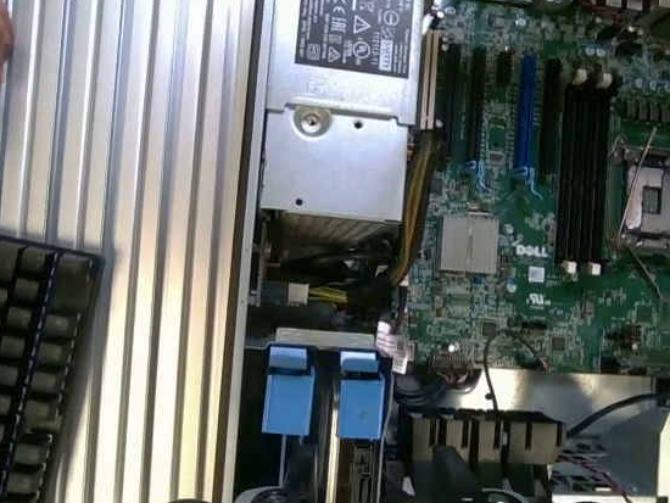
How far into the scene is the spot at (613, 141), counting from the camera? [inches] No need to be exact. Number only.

15

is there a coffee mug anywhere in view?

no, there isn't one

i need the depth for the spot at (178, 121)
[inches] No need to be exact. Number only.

14

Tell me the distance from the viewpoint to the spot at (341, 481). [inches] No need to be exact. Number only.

8

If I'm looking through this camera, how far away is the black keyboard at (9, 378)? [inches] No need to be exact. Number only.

12

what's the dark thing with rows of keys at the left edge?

a keyboard

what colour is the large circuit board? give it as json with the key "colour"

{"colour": "green"}

